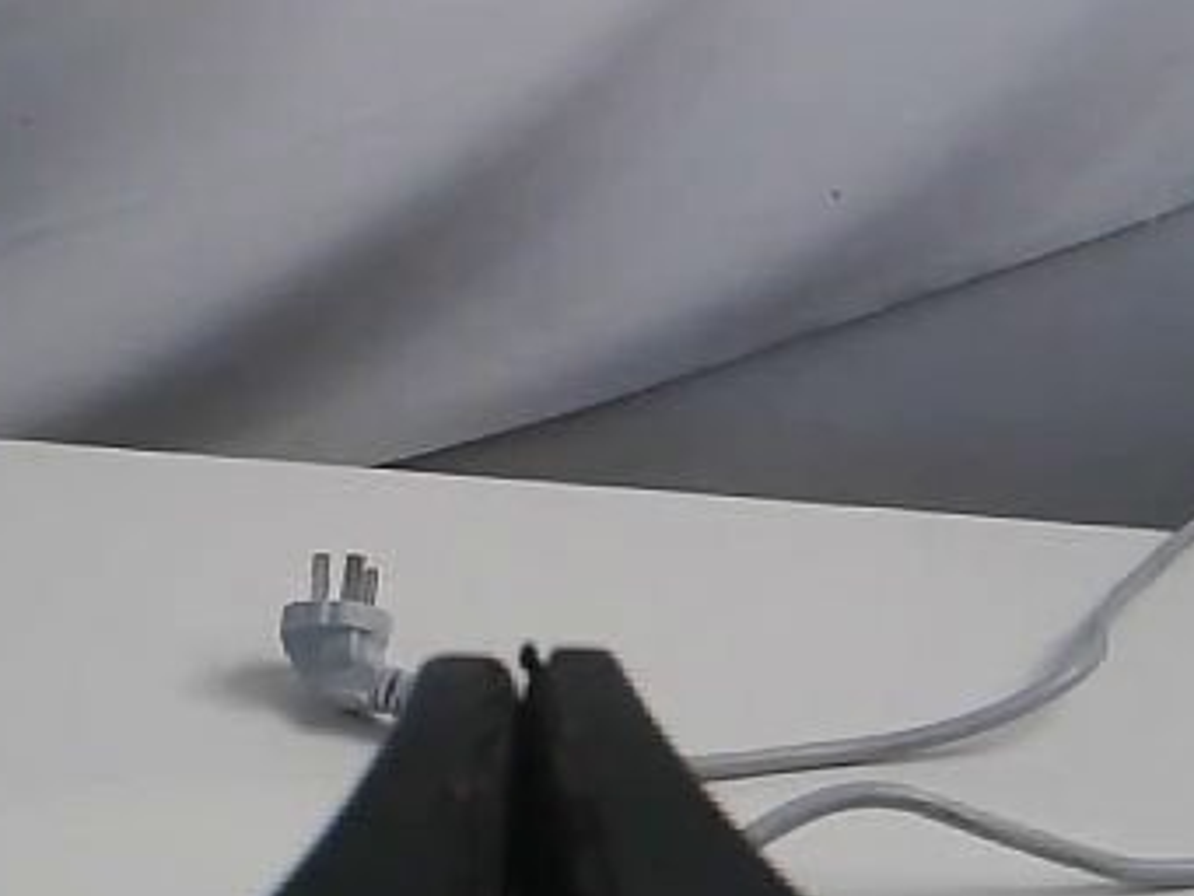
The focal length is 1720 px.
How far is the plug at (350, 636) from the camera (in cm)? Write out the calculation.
Real size ≈ 3.3 cm
Edge pixels: (288, 654), (390, 626)
Size in the image = √((390 − 288)² + (654 − 626)²) = 106 px
Depth = focal length × real size / size in the image = 1720 × 3.3 / 106 = 53.5 cm
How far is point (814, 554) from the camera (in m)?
0.673
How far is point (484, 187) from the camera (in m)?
0.904
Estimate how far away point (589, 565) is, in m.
0.649
